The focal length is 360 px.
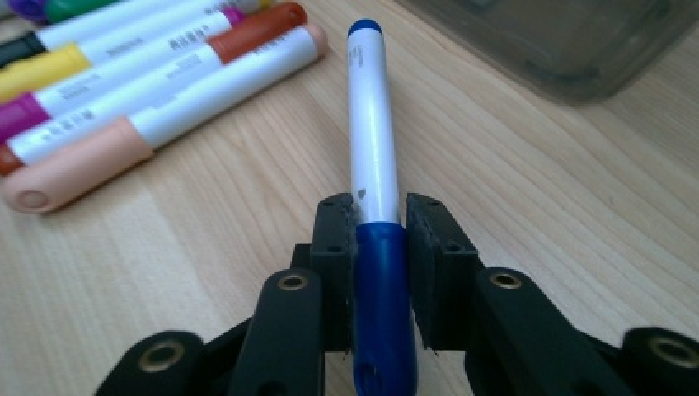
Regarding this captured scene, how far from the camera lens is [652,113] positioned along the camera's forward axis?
0.157 metres

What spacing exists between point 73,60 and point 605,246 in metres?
0.220

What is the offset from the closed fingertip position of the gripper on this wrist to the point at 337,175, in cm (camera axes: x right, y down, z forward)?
(-1.3, -1.5, 2.8)

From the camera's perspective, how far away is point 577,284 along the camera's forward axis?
0.403ft

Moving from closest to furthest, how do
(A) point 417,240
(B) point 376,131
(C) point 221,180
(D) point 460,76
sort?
(A) point 417,240 < (B) point 376,131 < (C) point 221,180 < (D) point 460,76

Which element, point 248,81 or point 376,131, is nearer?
point 376,131

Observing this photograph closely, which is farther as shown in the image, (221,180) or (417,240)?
(221,180)

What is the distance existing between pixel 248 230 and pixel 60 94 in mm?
91

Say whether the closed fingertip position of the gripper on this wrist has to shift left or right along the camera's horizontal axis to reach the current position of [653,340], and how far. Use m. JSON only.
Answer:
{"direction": "right", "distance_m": 0.038}

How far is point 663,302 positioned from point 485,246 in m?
0.061

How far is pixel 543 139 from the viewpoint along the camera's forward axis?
150mm

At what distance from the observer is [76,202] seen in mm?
134

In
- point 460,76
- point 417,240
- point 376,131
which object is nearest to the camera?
point 417,240

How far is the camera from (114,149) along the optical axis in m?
0.129

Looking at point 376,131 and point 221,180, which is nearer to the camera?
point 376,131

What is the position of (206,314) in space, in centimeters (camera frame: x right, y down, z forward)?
(-4.6, 3.8, 11.6)

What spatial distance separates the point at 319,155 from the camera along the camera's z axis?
14.5 centimetres

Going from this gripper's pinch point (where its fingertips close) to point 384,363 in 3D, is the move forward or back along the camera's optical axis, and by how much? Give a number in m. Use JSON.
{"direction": "back", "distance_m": 0.033}

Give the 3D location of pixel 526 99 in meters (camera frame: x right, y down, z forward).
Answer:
(0.080, -0.044, 0.160)

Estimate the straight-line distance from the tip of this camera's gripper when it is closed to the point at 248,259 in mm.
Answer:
48

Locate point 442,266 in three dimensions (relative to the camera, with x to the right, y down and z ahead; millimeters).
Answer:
(18, 13, 70)

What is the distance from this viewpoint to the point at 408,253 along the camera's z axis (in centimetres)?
9.2

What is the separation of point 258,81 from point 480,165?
0.098m

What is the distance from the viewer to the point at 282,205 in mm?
135

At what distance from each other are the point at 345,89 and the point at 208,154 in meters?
0.065

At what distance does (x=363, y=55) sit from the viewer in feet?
0.453

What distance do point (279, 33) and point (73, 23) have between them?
0.089 meters
